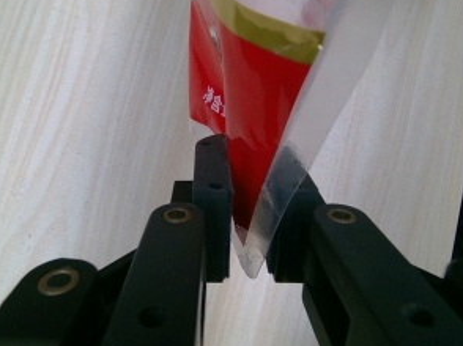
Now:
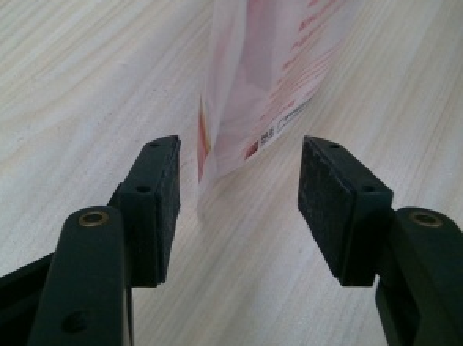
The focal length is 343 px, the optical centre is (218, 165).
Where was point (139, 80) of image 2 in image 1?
[98, 161]
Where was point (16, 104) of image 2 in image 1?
[12, 220]
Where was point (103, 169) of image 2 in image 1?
[101, 248]
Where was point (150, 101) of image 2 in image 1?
[114, 177]
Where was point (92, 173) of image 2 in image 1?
[95, 255]
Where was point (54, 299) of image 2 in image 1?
on the gripper
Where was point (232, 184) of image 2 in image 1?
hidden
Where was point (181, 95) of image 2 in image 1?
[137, 162]
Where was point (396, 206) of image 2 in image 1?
[330, 197]
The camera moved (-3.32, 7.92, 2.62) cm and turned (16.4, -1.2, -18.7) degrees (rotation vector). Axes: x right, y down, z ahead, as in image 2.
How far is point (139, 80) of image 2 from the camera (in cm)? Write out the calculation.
In image 1: (98, 161)
Lens distortion: small
Corrected for the turn = (98, 161) rotated by (-16.4, 1.2, 18.7) degrees = (95, 221)
Parallax in y = 221 - 80 = 141 px
Pixels from centre = 221 - 165 = 56 px
Depth = (focal length * move down - pixels from centre * move ahead) / parallax = (343 * 7.92 - 56 * 2.62) / 141 = (2716.56 - 146.72) / 141 = 2569.84 / 141 = 18.2 cm
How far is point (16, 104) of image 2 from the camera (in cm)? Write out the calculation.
In image 1: (12, 220)
Lens distortion: small
Corrected for the turn = (12, 220) rotated by (-16.4, 1.2, 18.7) degrees = (-14, 250)
Parallax in y = 250 - 104 = 146 px
Pixels from centre = 250 - 165 = 85 px
Depth = (focal length * move down - pixels from centre * move ahead) / parallax = (343 * 7.92 - 85 * 2.62) / 146 = (2716.56 - 222.7) / 146 = 2493.86 / 146 = 17.1 cm
